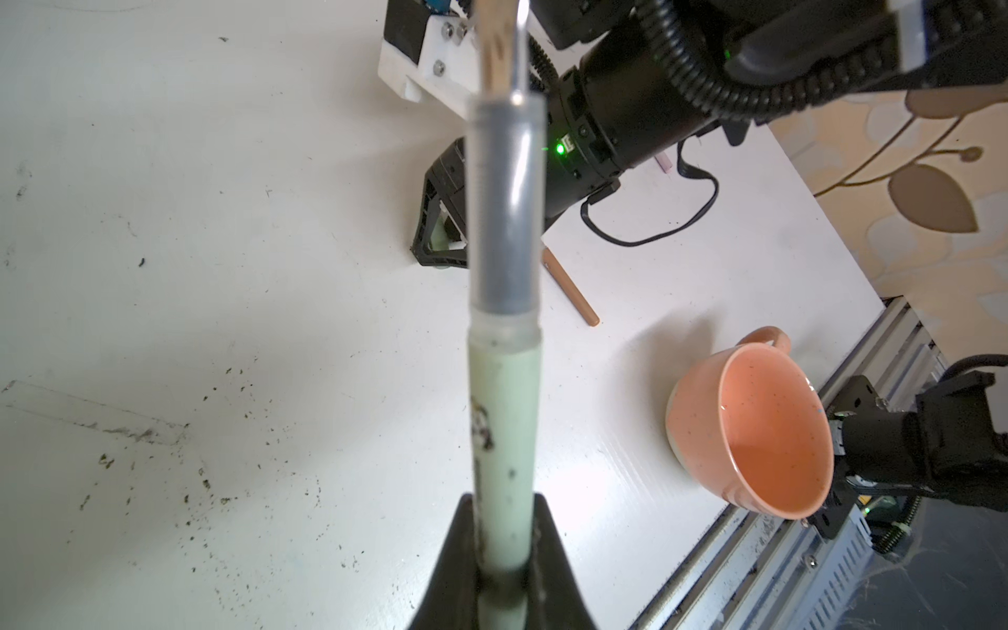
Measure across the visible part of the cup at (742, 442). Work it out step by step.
Actual size ≈ 12.4 cm
Edges: (687, 470), (821, 403)
Apparent size = sqrt((821 - 687)^2 + (470 - 403)^2) = 150 px
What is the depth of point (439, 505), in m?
0.240
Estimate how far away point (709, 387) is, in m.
0.259
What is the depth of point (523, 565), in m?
0.068
